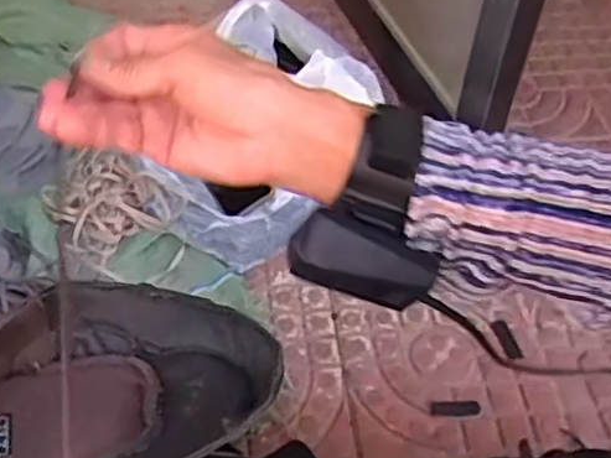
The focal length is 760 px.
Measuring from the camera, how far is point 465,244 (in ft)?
1.237

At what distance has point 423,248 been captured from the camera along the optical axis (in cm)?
38.1

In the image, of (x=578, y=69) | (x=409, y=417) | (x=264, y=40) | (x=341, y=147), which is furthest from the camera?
(x=578, y=69)

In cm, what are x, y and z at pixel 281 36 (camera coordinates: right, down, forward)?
(-3.9, -31.3, 121.9)

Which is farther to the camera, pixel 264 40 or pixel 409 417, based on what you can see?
pixel 264 40

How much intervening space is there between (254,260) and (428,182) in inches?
27.58

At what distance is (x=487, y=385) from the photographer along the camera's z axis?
94.5 cm

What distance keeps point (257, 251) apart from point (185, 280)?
0.353ft

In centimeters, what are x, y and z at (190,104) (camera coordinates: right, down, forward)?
(-5.5, -5.9, 35.8)

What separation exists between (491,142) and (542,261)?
0.206 ft

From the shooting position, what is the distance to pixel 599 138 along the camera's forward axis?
1.276 meters

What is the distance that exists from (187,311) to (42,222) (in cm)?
64.5

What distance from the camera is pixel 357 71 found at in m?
1.035

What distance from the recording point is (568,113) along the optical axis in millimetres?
1323

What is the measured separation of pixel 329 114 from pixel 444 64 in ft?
4.369

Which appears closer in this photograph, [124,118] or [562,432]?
[124,118]

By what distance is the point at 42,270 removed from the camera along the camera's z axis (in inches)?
38.12

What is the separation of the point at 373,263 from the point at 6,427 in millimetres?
236

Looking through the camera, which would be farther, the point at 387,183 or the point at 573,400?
the point at 573,400

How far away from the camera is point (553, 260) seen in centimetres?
37.2

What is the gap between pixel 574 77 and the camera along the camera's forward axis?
1.411 metres

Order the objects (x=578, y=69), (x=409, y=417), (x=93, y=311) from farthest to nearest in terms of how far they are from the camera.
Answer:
(x=578, y=69), (x=409, y=417), (x=93, y=311)

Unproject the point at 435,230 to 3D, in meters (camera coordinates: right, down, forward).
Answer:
(0.064, 0.001, 0.375)
